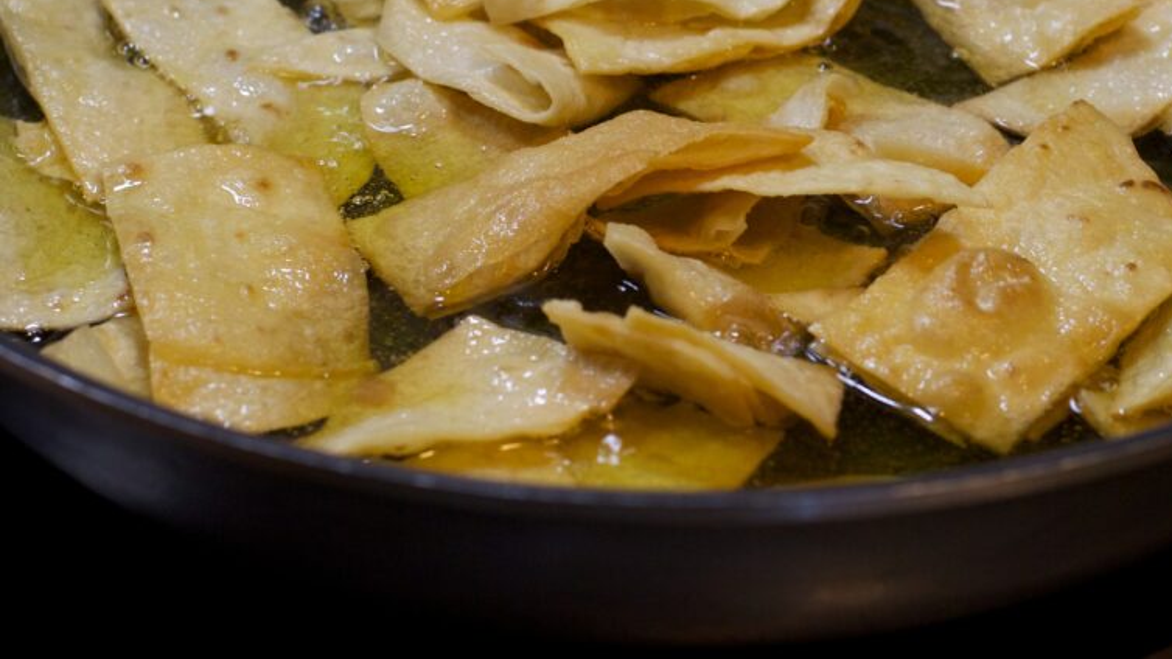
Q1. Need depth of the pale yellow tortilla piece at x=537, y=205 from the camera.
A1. 39.3 centimetres

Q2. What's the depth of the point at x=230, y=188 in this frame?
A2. 40.3 centimetres

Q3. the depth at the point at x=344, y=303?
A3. 39.1 centimetres

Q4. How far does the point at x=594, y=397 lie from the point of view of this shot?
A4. 36.7 centimetres

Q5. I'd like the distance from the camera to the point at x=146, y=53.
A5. 44.3 centimetres

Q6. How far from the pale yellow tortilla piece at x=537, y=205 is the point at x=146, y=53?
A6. 9.3 centimetres

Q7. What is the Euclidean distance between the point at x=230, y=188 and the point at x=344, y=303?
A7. 2.9 centimetres

